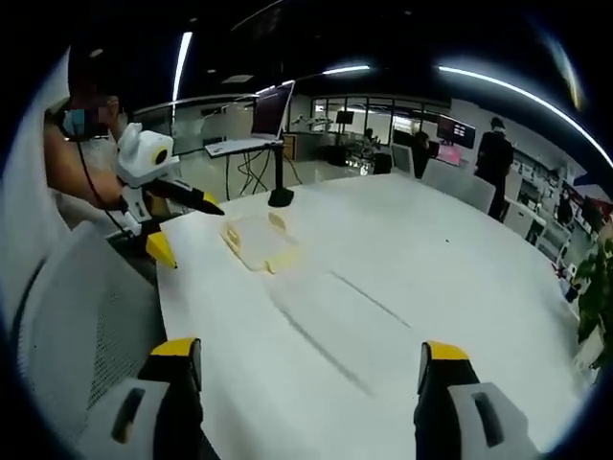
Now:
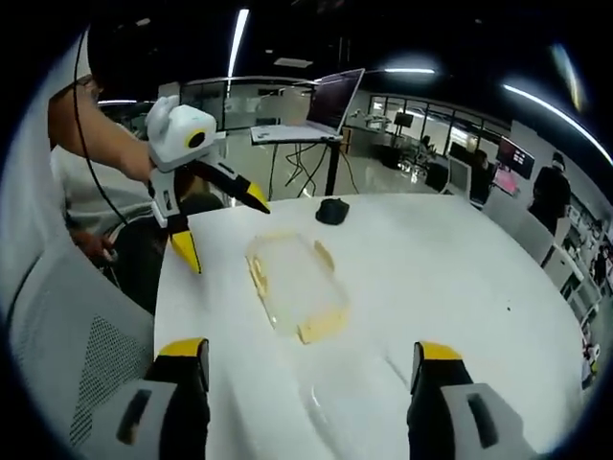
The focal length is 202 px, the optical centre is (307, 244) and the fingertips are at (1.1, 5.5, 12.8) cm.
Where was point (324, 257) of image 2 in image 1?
[277, 222]
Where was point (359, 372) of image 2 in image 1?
[316, 285]
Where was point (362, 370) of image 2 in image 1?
[318, 283]
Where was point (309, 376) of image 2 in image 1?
[279, 292]
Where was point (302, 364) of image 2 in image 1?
[273, 286]
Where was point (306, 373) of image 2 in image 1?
[276, 291]
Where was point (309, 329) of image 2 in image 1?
[274, 263]
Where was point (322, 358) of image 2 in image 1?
[287, 280]
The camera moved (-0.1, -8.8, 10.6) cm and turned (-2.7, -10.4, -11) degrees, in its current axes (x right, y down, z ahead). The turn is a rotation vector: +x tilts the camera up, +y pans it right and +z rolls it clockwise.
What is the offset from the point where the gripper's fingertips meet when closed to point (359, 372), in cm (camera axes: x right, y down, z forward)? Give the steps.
Same point in image 1: (316, 285)
Lens distortion: too large to triangulate
Estimated depth ≈ 18.6 cm
Right of the camera ≈ 5.8 cm
Down from the camera ≈ 14.2 cm
Offset = (right, down, depth) − fingertips = (5.8, 14.2, 18.6) − (1.1, 5.5, 12.8) = (4.7, 8.7, 5.8) cm
Between the fingers? no
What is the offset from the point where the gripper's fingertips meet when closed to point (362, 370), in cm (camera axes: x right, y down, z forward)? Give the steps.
Same point in image 1: (318, 283)
Lens distortion: too large to triangulate
Estimated depth ≈ 18.8 cm
Right of the camera ≈ 6.2 cm
Down from the camera ≈ 14.1 cm
Offset = (right, down, depth) − fingertips = (6.2, 14.1, 18.8) − (1.1, 5.5, 12.8) = (5.1, 8.6, 6.0) cm
Between the fingers? no
